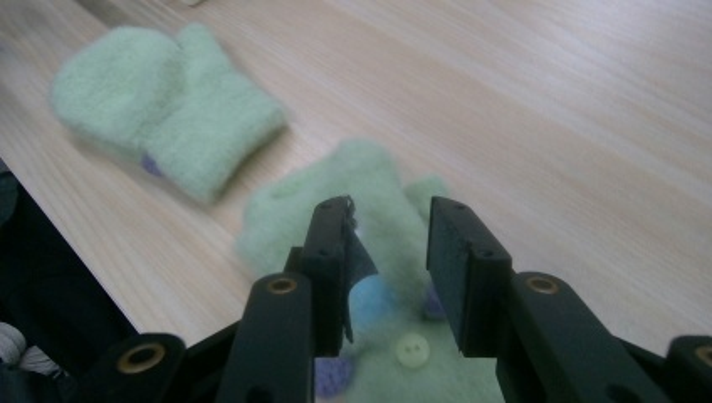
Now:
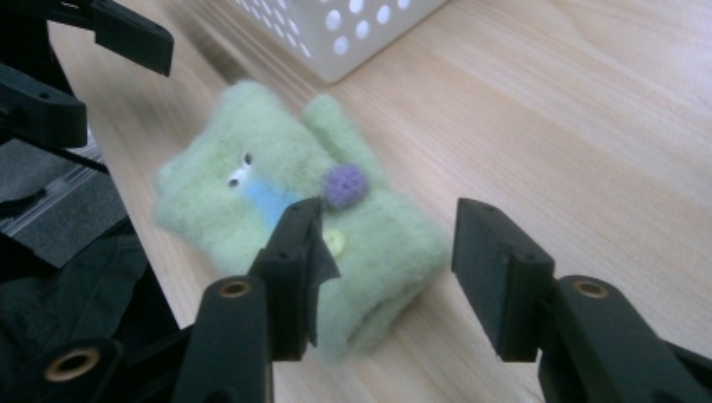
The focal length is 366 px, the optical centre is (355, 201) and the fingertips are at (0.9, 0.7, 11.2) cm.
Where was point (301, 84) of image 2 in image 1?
[163, 9]
